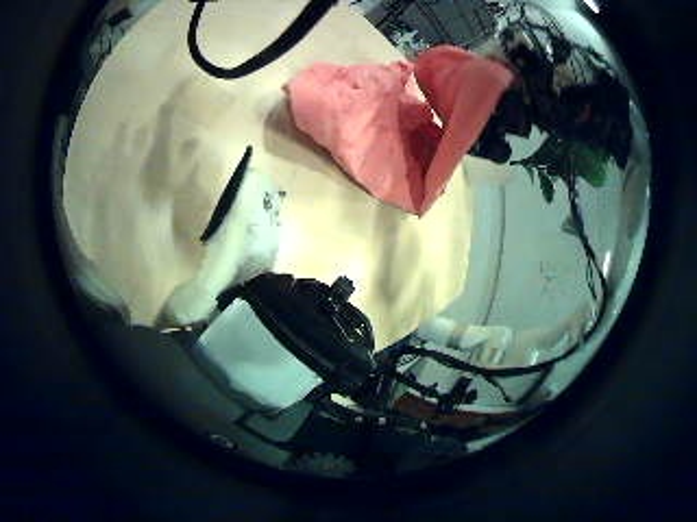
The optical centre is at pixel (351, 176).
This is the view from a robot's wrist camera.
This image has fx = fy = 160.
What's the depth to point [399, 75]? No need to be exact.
29 centimeters or so.
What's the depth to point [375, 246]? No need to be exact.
26 centimeters or so.
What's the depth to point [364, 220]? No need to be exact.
25 centimeters or so.
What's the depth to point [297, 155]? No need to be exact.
19 centimeters or so.
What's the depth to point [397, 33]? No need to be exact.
130 centimeters or so.
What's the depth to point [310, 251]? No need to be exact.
18 centimeters or so.
